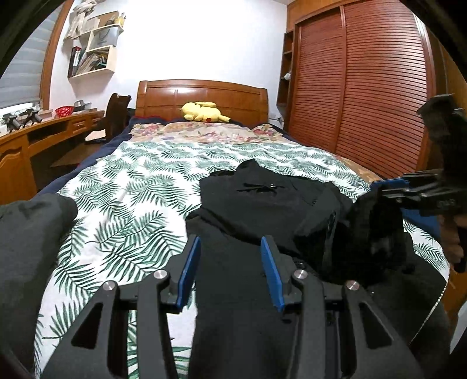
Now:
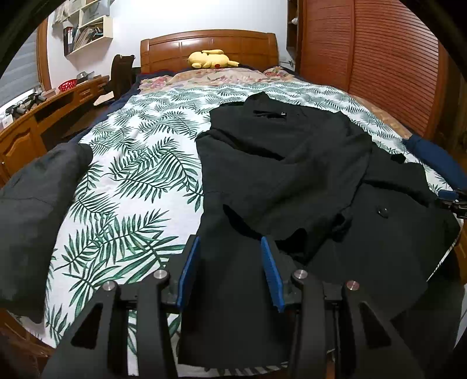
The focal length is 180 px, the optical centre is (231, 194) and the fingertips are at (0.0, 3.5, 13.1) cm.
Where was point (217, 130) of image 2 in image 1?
[207, 211]
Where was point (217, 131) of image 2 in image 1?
[207, 211]
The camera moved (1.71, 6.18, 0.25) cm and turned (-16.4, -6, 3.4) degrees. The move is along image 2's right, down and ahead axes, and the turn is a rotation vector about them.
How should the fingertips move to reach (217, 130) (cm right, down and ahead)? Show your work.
In image 1: (207, 211)
Lens distortion: too large to triangulate
Depth by eye ≈ 34.0 cm
Right of the camera ≈ -2.8 cm
Down from the camera ≈ -12.7 cm
Offset = (right, down, depth) - fingertips = (-2.8, -12.7, 34.0) - (0.0, 3.5, 13.1) = (-2.8, -16.2, 20.9) cm
Is that point where the fingertips would close? no
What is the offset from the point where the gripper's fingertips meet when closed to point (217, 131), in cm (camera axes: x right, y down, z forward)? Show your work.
In image 1: (207, 211)
Lens distortion: too large to triangulate
Depth by eye ≈ 33.8 cm
Right of the camera ≈ -2.8 cm
Down from the camera ≈ -12.5 cm
Offset = (right, down, depth) - fingertips = (-2.8, -12.5, 33.8) - (0.0, 3.5, 13.1) = (-2.8, -16.0, 20.7) cm
Is that point where the fingertips would close? no
